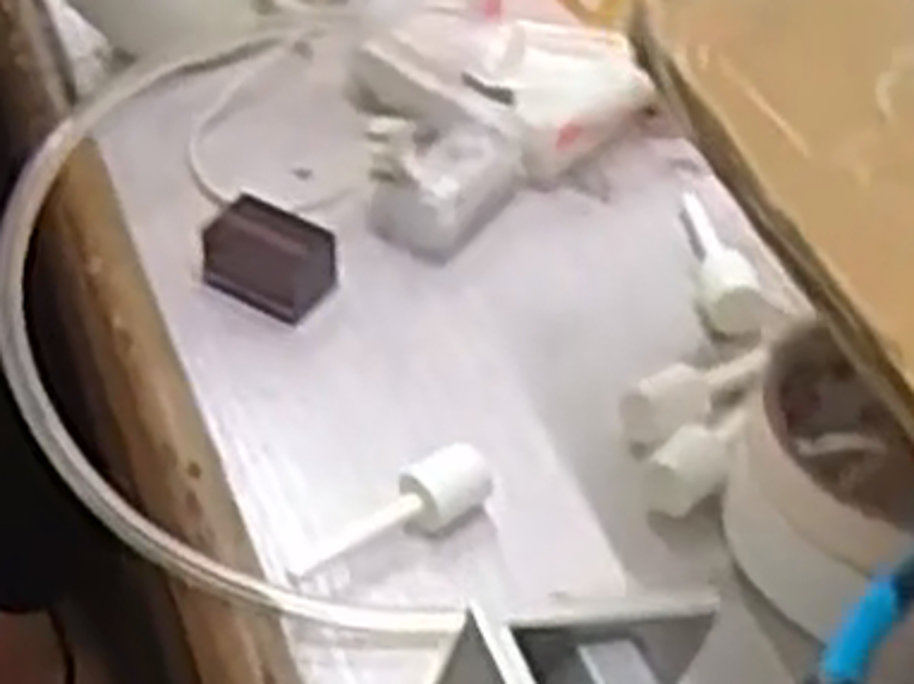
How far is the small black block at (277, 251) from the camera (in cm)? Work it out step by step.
Opposite edges: (202, 228), (335, 289)
Physical size ≈ 4.7 cm
Size in the image = √((335 − 202)² + (289 − 228)²) = 146 px
Focal length ≈ 1840 px
Distance from the camera = focal length × physical size / size in the image = 1840 × 4.7 / 146 = 59.2 cm
